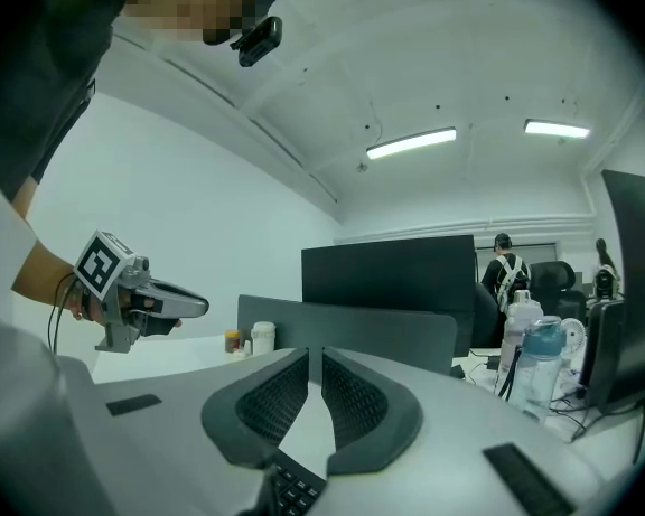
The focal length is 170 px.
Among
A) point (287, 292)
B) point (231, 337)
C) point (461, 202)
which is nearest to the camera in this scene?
point (231, 337)

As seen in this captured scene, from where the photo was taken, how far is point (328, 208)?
3409 mm

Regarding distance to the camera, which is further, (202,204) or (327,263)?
(202,204)

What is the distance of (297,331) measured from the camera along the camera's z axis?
0.51m

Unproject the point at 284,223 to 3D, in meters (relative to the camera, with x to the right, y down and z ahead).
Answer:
(-0.514, -0.482, 2.272)

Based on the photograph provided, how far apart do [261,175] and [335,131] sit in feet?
4.63

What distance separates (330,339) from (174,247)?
142.7 cm

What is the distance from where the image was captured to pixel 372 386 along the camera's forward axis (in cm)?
6.1

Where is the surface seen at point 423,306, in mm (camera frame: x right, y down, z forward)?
(305, 142, 458)

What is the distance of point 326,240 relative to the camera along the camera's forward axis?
3.11 meters

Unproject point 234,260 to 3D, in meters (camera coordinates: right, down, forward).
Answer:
(-0.880, 0.018, 1.569)

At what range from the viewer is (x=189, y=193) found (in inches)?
48.64

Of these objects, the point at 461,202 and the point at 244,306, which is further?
the point at 461,202

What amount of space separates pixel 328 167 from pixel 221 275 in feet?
9.15

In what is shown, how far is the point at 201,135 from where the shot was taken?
1.34m

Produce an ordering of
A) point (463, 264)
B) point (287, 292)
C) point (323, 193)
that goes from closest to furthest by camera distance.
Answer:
point (463, 264), point (287, 292), point (323, 193)

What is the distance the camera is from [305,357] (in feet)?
0.31

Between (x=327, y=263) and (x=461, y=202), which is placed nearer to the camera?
(x=327, y=263)

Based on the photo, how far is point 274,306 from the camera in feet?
1.90

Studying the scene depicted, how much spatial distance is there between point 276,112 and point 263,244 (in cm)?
205.3

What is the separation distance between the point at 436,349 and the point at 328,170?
3.49m

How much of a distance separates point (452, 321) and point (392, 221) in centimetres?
311.7

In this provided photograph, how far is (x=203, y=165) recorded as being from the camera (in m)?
1.36
